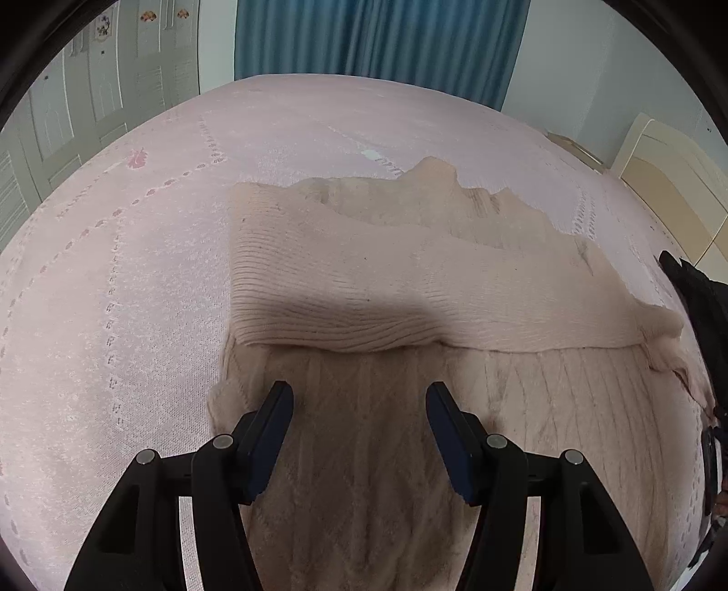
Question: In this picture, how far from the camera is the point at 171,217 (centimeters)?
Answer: The depth is 20.6 centimeters.

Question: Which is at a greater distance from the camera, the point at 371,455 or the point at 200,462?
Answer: The point at 371,455 sits farther back.

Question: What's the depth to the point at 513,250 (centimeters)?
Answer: Around 20.6 centimeters.

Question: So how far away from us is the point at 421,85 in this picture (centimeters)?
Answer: It's roughly 133.3 centimeters from the lens.

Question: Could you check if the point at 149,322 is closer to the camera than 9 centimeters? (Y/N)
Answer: N

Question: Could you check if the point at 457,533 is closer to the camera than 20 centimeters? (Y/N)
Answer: Y

